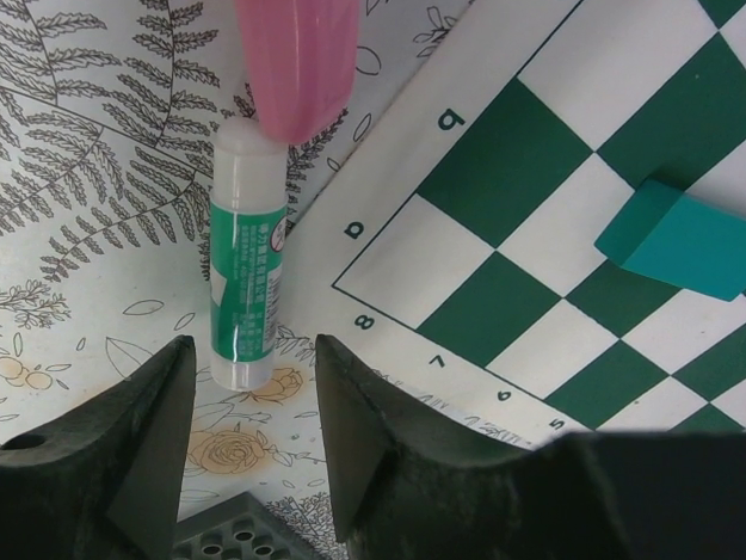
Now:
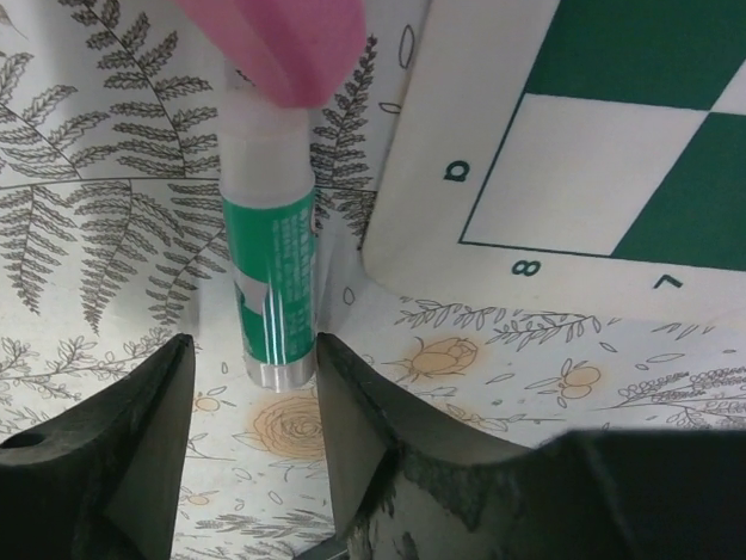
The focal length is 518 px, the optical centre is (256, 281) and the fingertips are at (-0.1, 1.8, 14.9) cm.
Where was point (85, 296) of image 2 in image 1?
out of view
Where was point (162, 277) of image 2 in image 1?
[76, 231]
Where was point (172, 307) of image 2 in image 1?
[67, 264]
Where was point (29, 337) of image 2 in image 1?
out of view
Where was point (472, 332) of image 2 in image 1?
[305, 366]
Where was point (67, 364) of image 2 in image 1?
out of view
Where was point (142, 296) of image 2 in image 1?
[42, 243]
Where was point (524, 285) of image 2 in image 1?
[357, 336]
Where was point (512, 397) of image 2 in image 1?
[307, 434]
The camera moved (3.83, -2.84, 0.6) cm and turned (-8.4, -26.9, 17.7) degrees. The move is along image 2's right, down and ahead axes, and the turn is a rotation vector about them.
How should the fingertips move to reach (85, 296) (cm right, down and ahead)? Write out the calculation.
Match in image 1: out of view, so can't triangulate
Estimated depth ≈ 14.7 cm
Right of the camera = (x − centre x) × depth ÷ focal length = (85 − 256) × 14.7 ÷ 518 = -4.9 cm
Down from the camera = (y − centre y) × depth ÷ focal length = (296 − 281) × 14.7 ÷ 518 = 0.4 cm
Offset = (right, down, depth) − fingertips = (-4.9, 0.4, 14.7) − (-0.1, 1.8, 14.9) = (-4.8, -1.4, -0.2) cm
Between the fingers? maybe
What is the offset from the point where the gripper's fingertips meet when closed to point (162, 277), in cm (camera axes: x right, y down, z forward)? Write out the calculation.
Match in image 1: (76, 231)
Lens distortion: small
Corrected for the turn = (76, 231) rotated by (8.4, 26.9, -17.7) degrees = (304, 176)
Disparity in x = 304 − 162 = 142 px
Pixels from centre = 304 − 256 = 48 px
Depth = (focal length × move right − pixels from centre × move ahead) ÷ disparity = (518 × 3.83 − 48 × 0.6) ÷ 142 = (1983.94 − 28.8) ÷ 142 = 1955.14 ÷ 142 = 13.8 cm
Right of the camera = (x − centre x) × depth ÷ focal length = (162 − 256) × 13.8 ÷ 518 = -2.5 cm
Down from the camera = (y − centre y) × depth ÷ focal length = (277 − 281) × 13.8 ÷ 518 = -0.1 cm
Offset = (right, down, depth) − fingertips = (-2.5, -0.1, 13.8) − (-0.1, 1.8, 14.9) = (-2.4, -1.9, -1.1) cm
Between the fingers? no
